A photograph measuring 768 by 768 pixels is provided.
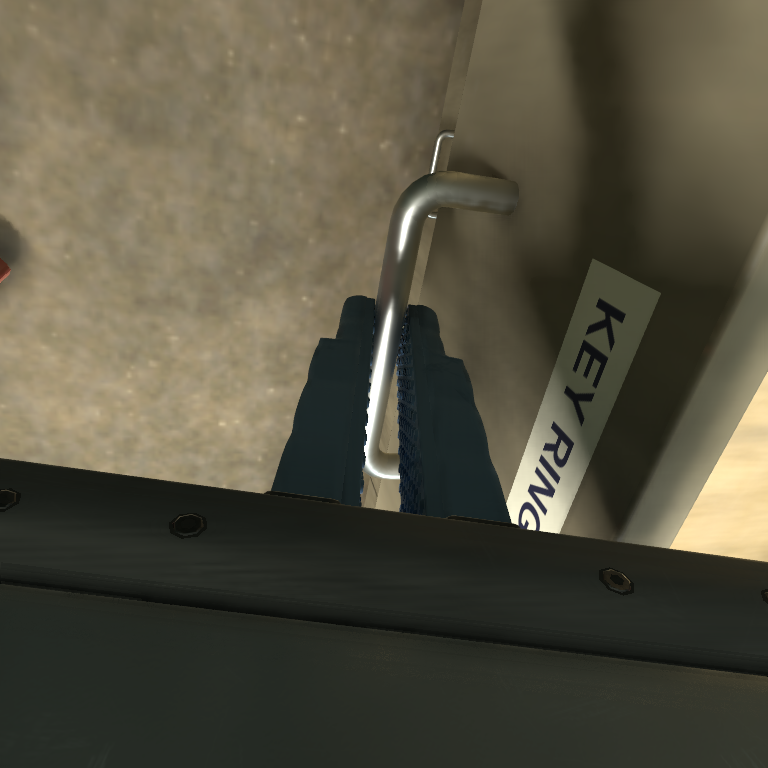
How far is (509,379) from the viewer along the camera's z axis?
0.175 metres

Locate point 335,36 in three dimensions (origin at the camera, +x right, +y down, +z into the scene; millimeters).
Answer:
(-73, -526, 818)

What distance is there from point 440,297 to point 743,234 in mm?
142

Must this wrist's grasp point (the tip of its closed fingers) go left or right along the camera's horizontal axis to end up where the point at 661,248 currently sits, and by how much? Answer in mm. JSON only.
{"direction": "right", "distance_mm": 59}

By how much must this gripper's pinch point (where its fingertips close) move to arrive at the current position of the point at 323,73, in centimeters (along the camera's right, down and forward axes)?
(-9.5, -46.1, 63.0)

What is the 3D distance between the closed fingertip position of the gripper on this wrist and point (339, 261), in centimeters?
81.1

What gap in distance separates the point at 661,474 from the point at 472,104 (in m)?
0.160

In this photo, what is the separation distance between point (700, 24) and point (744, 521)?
0.368 meters

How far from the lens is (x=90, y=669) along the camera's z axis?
2.03 inches

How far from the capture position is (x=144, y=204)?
86.7cm

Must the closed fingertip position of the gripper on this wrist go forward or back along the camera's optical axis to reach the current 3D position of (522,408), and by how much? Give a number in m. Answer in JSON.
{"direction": "back", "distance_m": 0.040}

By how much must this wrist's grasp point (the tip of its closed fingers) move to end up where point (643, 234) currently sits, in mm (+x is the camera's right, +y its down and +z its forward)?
(57, -13, -86)

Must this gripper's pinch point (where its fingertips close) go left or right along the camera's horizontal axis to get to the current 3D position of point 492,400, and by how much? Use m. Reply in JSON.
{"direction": "right", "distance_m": 0.036}

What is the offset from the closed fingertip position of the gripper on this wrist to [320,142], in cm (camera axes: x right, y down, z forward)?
(-10.5, -37.5, 67.7)

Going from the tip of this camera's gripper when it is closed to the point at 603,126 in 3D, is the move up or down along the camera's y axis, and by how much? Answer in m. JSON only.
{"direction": "up", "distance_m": 0.044}

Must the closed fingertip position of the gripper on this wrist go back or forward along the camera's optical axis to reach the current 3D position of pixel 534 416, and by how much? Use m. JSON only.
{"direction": "back", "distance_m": 0.047}

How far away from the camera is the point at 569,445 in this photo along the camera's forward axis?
144mm

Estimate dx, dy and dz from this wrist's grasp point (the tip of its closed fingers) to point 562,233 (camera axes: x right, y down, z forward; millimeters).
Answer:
(49, -21, -57)

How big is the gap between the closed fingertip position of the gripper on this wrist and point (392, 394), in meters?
0.806

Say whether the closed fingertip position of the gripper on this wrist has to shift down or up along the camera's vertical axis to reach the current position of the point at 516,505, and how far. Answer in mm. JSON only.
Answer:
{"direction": "down", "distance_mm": 58}
